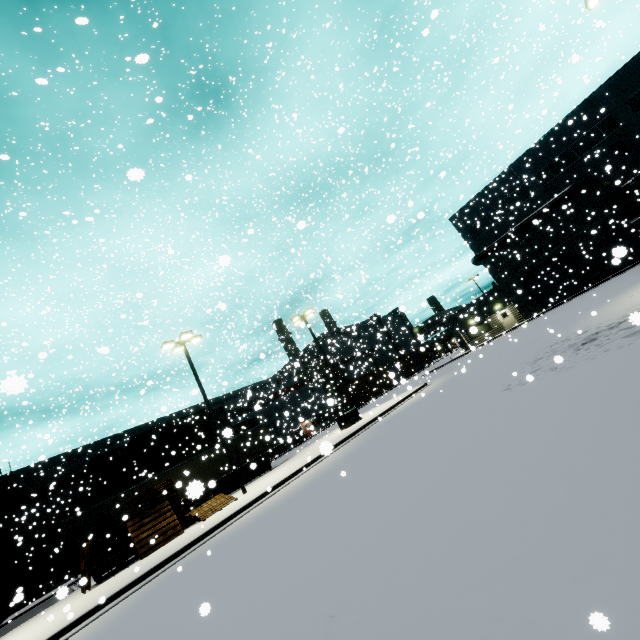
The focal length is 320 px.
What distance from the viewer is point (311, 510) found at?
7.83m

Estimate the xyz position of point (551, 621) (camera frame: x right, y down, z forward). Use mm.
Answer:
(1460, 1901, 2018)

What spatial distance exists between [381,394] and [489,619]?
60.6 metres

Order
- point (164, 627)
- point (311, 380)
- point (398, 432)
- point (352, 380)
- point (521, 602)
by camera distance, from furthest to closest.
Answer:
point (352, 380) > point (311, 380) > point (398, 432) > point (164, 627) > point (521, 602)

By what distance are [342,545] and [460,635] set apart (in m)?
2.89

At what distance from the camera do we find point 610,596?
198cm

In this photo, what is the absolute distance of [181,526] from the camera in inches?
677

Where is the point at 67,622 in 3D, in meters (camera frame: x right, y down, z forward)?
(-7.20, 8.63, 9.12)

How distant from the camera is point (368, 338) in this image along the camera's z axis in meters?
72.2

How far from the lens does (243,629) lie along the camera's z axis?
13.1 ft

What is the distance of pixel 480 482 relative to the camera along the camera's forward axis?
4.37 metres

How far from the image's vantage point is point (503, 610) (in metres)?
2.28

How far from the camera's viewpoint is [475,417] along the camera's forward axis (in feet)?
25.9

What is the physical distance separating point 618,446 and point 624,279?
26068mm

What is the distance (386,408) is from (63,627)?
17.2 metres

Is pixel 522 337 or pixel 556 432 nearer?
pixel 556 432

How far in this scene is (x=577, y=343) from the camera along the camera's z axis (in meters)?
9.91

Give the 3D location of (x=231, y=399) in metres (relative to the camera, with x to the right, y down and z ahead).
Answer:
(-12.64, 11.36, 45.72)

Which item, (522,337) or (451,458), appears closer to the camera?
(451,458)

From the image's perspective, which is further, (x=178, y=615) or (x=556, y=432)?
(x=178, y=615)

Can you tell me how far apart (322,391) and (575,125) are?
46.8 m

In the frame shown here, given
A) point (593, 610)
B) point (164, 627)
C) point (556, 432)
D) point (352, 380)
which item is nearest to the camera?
point (593, 610)

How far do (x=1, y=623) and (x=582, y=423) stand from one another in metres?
37.6
